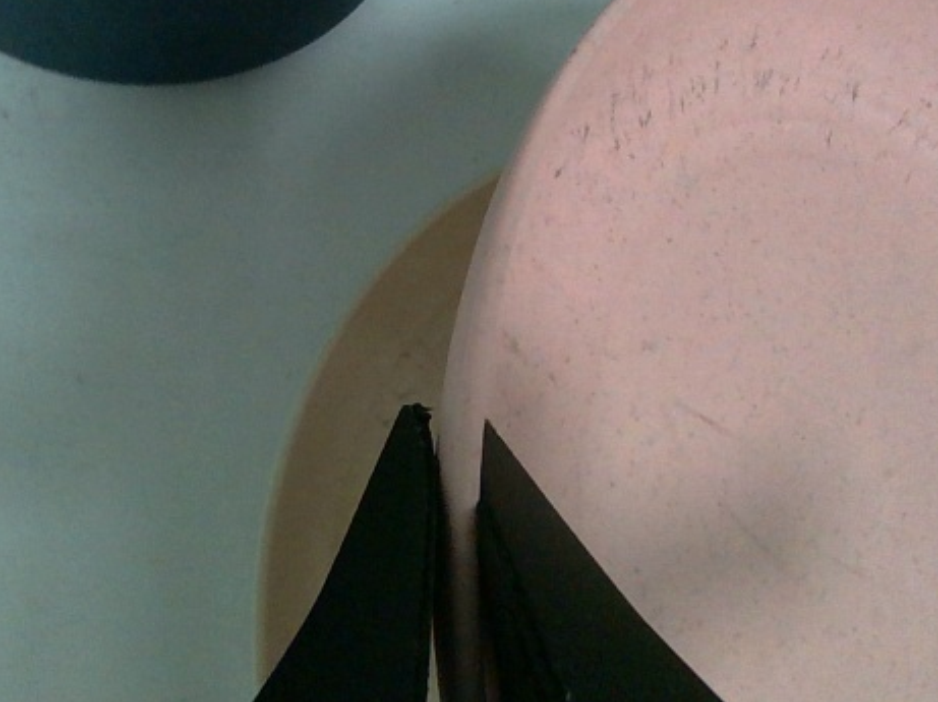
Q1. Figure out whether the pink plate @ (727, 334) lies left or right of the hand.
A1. right

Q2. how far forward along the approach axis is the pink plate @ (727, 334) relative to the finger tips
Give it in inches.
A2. 1.5

